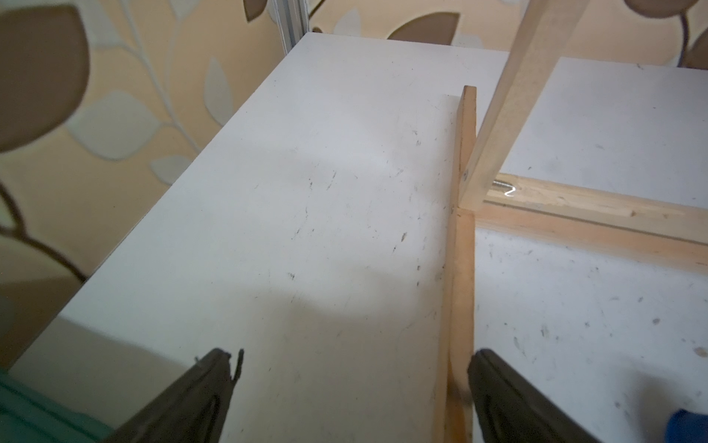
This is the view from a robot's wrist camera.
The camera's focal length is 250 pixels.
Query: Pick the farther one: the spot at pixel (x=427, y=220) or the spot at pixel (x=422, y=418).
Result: spot at pixel (x=427, y=220)
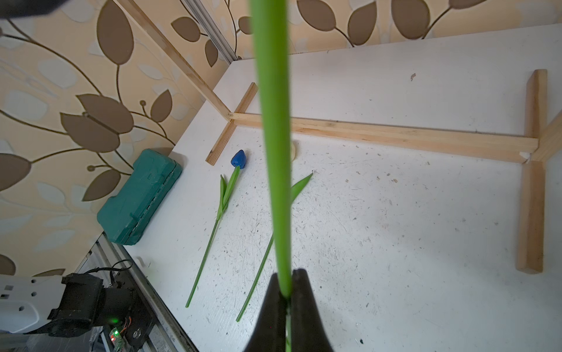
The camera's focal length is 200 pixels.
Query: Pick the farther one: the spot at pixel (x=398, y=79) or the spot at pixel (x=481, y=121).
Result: spot at pixel (x=398, y=79)
